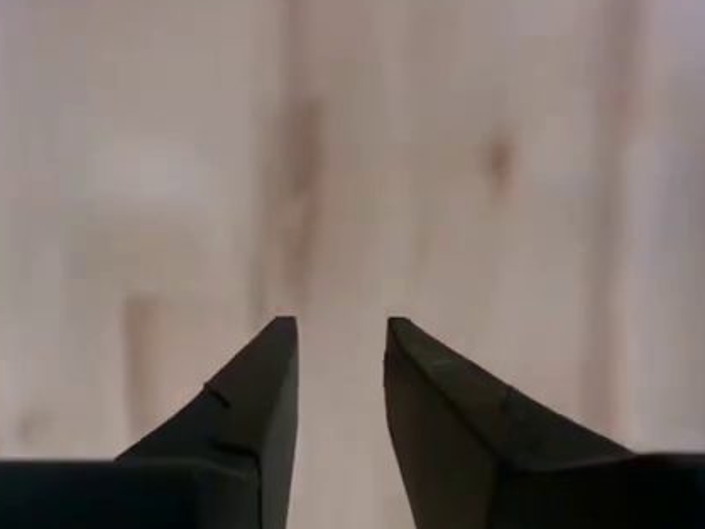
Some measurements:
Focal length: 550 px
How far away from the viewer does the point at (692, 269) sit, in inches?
I'd say 8.4 in.
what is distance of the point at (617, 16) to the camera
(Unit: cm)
Close to 19.1 cm.
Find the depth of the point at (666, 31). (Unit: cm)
Around 19.5 cm.
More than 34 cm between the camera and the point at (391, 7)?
Nope.
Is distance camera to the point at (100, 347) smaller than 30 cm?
Yep.
